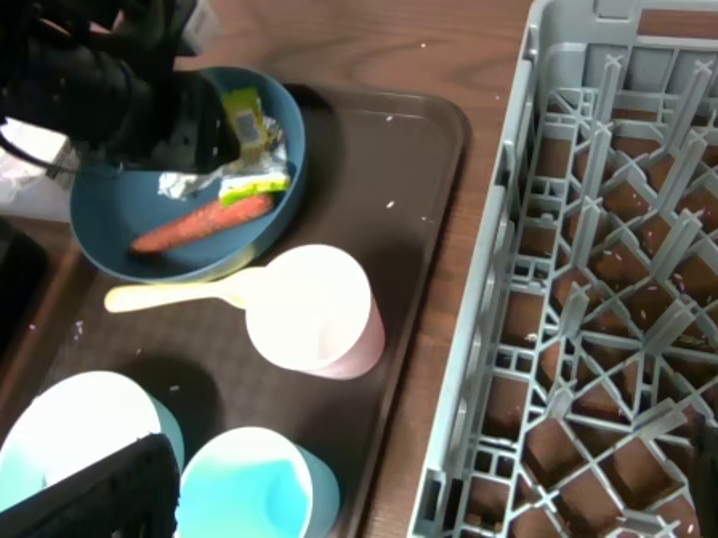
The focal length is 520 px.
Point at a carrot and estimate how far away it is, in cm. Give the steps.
Pixel: (215, 216)
Opposite edges: (130, 247), (273, 195)
Size in the image = √((273 − 130)² + (247 − 195)²) = 152 px
Real size ≈ 12.6 cm
Distance from the camera = focal length × real size ÷ size in the image = 520 × 12.6 ÷ 152 = 43.1 cm
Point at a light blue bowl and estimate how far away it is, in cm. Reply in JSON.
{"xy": [258, 498], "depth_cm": 33.6}
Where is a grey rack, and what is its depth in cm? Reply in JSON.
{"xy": [704, 281], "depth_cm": 35.0}
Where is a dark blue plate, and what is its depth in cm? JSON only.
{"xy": [119, 207], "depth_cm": 44.3}
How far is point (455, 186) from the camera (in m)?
0.42
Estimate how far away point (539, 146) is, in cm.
40.3
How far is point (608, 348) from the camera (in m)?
0.34
